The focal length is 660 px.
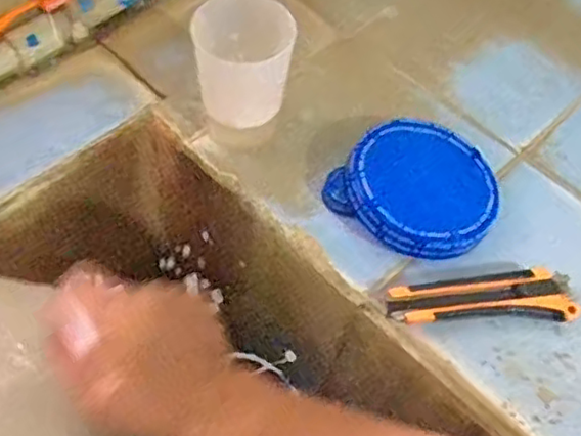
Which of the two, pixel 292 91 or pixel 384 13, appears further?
pixel 384 13

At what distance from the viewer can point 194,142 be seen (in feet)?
1.851

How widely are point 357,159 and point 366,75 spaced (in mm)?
146

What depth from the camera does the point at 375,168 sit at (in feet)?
1.661

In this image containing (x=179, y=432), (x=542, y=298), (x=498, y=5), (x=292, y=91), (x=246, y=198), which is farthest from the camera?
(x=498, y=5)

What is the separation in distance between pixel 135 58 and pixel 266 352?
30.7 cm

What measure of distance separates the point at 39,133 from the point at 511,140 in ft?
1.371

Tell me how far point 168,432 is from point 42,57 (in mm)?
383

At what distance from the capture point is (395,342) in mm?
482

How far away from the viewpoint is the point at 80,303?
36.6cm

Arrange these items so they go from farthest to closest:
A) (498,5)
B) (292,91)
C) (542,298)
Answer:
(498,5) → (292,91) → (542,298)

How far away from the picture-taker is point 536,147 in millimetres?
581

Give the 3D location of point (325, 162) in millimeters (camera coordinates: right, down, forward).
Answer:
(30, -47, 559)

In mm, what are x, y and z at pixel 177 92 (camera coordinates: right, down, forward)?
(-102, -113, 589)

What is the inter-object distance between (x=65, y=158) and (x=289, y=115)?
19.6cm

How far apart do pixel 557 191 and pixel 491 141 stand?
71mm

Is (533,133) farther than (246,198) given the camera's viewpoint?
Yes

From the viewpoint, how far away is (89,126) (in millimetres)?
566

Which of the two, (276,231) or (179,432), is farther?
(276,231)

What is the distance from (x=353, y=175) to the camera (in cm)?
51.1

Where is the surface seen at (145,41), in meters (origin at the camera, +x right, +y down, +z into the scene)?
(-0.139, -0.170, 0.627)

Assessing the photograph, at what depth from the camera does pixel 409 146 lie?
0.527 m

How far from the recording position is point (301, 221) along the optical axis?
20.43 inches
